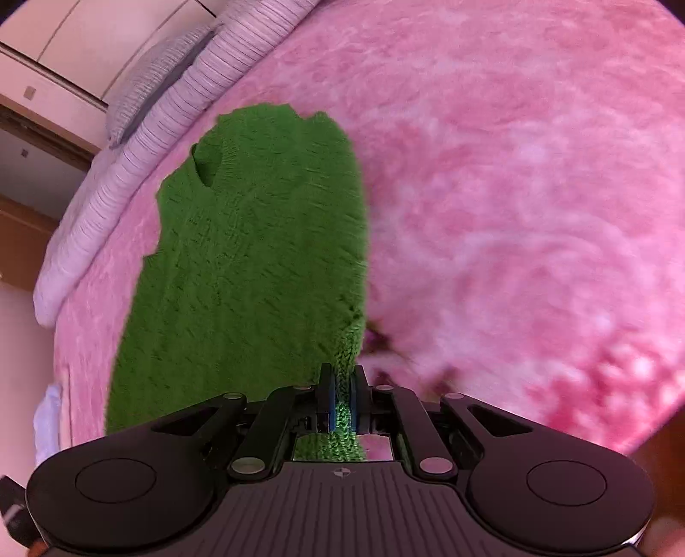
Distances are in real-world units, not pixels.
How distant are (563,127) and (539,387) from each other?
21.9cm

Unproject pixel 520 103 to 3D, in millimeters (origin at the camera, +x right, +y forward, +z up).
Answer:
(174, 230, 188)

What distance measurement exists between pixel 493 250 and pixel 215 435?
0.219 m

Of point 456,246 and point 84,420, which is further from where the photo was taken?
point 84,420

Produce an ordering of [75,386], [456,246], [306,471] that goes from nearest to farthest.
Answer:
[306,471]
[456,246]
[75,386]

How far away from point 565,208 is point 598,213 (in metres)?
0.028

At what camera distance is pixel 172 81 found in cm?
58.0

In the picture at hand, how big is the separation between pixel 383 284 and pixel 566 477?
0.221 m

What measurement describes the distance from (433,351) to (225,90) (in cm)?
71.2

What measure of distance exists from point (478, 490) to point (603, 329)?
0.186 metres

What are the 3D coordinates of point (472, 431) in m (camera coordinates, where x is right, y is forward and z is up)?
(0.031, 0.067, -0.031)

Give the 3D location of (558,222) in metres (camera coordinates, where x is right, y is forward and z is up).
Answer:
(0.162, 0.192, 0.057)

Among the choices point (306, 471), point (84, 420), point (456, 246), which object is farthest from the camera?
point (84, 420)

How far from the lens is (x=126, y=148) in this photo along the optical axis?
0.614 meters

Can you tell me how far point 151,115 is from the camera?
0.581m

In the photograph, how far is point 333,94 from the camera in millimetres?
384

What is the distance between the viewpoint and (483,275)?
8.52 inches

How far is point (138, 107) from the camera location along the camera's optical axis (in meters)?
0.581

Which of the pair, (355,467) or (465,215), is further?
(465,215)

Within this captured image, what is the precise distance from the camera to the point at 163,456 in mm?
55

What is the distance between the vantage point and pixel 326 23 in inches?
18.33

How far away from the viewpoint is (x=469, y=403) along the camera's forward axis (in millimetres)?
82

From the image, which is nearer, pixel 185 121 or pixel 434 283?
pixel 434 283
